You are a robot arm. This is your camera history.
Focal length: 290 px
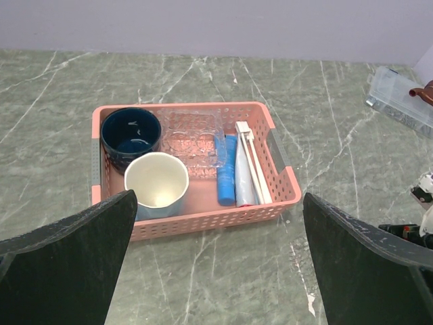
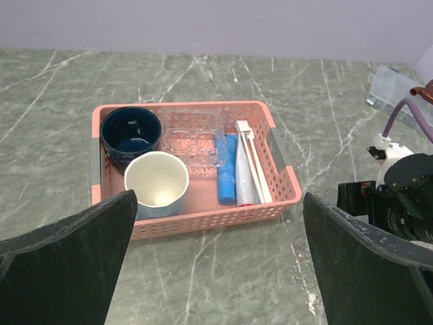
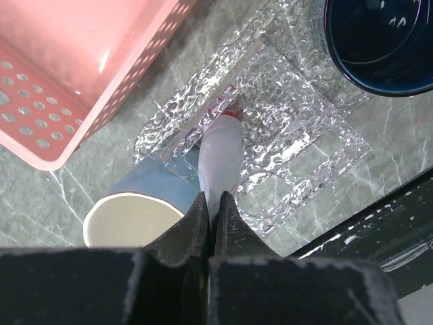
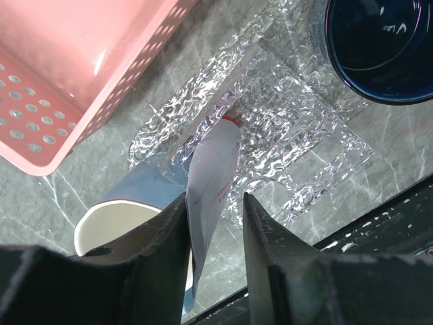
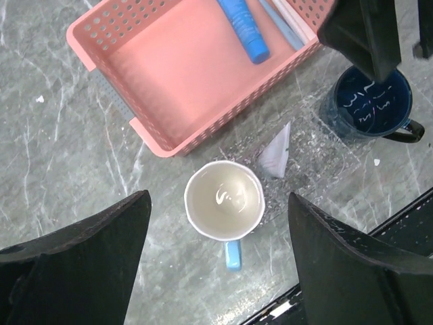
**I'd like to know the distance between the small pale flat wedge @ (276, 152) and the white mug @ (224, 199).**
101 mm

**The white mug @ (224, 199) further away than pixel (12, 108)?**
No

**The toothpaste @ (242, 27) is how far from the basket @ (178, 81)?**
119 mm

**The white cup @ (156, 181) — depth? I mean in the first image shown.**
406 mm

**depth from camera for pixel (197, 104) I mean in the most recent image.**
428 mm

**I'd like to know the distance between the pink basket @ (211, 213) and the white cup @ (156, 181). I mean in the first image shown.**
88 mm

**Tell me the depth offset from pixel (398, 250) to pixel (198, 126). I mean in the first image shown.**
464 mm

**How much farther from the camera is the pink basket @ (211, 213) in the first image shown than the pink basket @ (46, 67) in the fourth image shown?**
135 mm

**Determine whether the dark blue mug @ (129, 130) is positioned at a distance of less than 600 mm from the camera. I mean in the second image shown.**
Yes

